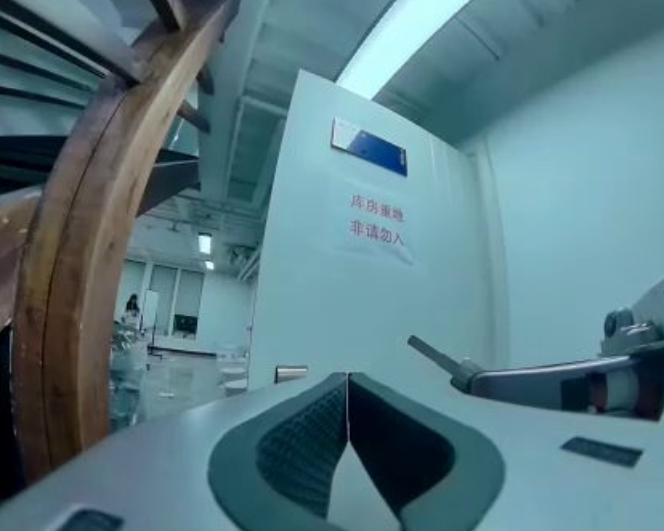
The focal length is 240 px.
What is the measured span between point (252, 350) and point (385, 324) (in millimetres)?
346

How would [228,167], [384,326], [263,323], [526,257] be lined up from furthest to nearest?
1. [228,167]
2. [526,257]
3. [384,326]
4. [263,323]

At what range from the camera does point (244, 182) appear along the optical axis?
95.29 inches

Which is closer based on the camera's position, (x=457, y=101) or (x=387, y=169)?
(x=387, y=169)

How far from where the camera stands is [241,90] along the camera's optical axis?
1.08 m

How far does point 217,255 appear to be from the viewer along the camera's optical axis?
3.72m

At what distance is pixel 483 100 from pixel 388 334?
4.106 ft

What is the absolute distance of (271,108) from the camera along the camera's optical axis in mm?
1203

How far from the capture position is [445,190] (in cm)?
84.7

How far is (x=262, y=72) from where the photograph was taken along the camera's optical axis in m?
1.19

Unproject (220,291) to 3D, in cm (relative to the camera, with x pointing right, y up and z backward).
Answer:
(-201.7, -47.0, -418.7)

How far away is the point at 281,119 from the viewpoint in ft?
4.57

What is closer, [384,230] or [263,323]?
[263,323]

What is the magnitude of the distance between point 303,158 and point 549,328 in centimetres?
97.5

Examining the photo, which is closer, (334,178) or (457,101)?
(334,178)

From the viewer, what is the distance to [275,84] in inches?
49.93

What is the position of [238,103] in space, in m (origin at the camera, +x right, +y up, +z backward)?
(-0.536, 0.903, -1.161)

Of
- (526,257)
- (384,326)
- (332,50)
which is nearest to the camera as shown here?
(384,326)

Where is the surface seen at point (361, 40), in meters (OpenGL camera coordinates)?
(0.103, 0.860, -0.715)

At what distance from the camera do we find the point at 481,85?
964mm

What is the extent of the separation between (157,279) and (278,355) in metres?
4.87

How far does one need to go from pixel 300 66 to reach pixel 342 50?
0.858 feet

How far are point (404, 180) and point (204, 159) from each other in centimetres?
162.3
